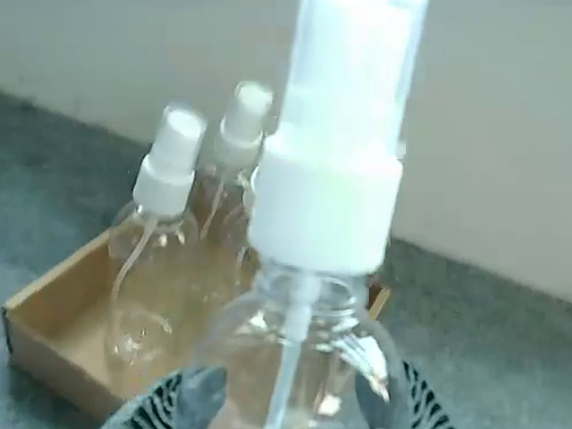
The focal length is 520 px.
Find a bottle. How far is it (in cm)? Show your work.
Pixel: (152, 236)
Endpoints: (108, 244), (185, 259)
Apparent size = sqrt((185 - 108)**2 + (259 - 244)**2) = 78 px
Real size ~ 3.9 cm
Depth = focal length * real size / apparent size = 520 * 3.9 / 78 = 26.0 cm
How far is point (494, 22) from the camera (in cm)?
32.3
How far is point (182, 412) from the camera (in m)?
0.102
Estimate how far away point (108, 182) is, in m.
0.389
